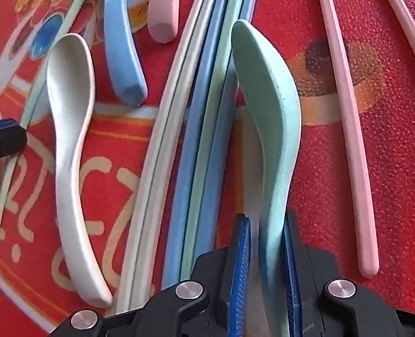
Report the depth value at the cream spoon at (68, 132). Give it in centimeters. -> 16.8 centimeters
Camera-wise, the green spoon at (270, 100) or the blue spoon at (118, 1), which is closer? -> The green spoon
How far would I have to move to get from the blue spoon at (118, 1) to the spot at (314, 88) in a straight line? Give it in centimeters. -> 11.9 centimeters
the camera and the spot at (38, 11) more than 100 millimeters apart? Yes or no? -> Yes
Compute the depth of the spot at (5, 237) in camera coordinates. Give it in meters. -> 0.198 meters
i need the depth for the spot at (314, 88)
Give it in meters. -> 0.132 meters
